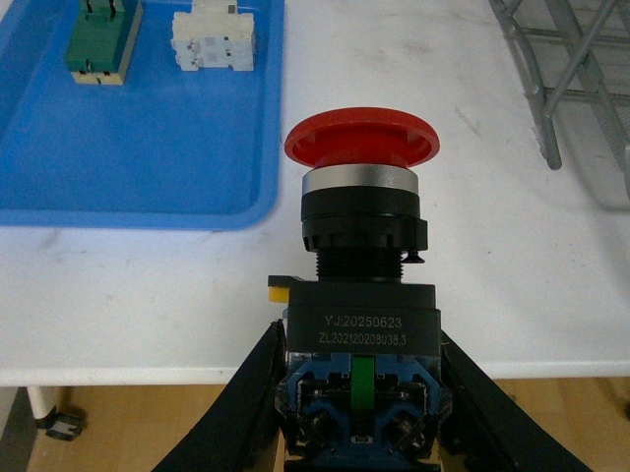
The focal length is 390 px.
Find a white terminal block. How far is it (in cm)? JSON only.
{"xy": [213, 36], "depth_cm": 37.6}
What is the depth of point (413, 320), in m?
0.076
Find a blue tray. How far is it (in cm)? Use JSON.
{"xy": [173, 149], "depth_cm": 35.1}
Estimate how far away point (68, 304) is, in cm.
28.7
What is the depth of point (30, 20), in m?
0.386
